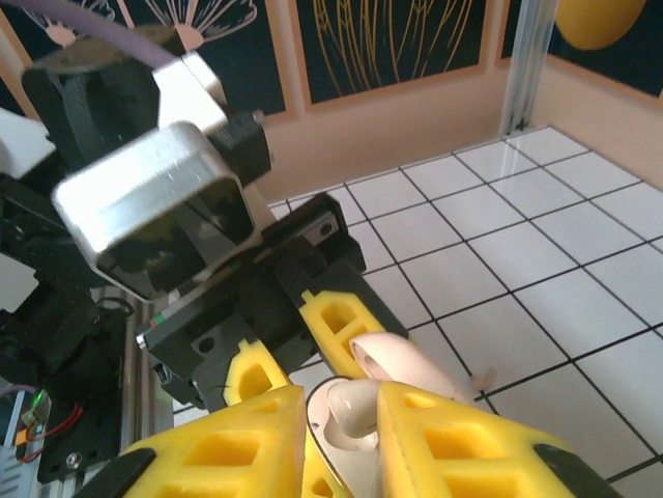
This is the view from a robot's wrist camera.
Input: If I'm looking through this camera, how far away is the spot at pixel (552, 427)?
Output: Approximately 367 mm.
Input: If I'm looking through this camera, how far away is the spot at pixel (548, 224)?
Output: Approximately 558 mm.
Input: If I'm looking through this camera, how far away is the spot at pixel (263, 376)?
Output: Approximately 139 mm.
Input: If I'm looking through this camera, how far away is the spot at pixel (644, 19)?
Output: Approximately 538 mm.
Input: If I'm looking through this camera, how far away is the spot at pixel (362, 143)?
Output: Approximately 733 mm.
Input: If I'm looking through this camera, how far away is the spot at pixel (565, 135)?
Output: Approximately 714 mm.
